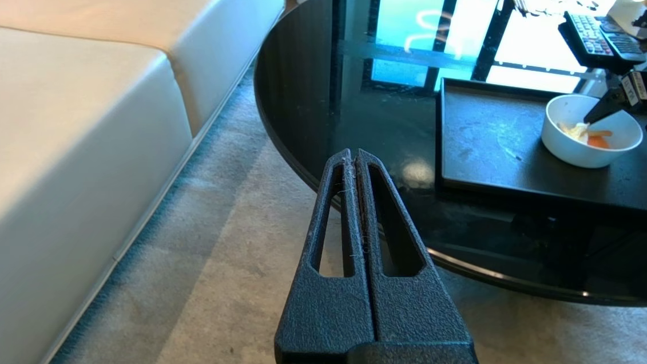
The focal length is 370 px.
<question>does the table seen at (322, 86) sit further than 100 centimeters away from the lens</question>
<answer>no</answer>
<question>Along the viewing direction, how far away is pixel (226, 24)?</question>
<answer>Pixel (226, 24) sits about 106.5 centimeters away.</answer>
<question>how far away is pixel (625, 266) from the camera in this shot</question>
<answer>It's 41.7 centimeters away.</answer>
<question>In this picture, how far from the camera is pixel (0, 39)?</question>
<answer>Around 81.7 centimeters.</answer>
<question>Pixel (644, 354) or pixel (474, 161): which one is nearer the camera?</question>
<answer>Pixel (474, 161) is closer.</answer>
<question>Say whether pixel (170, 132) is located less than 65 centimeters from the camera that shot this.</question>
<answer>no</answer>
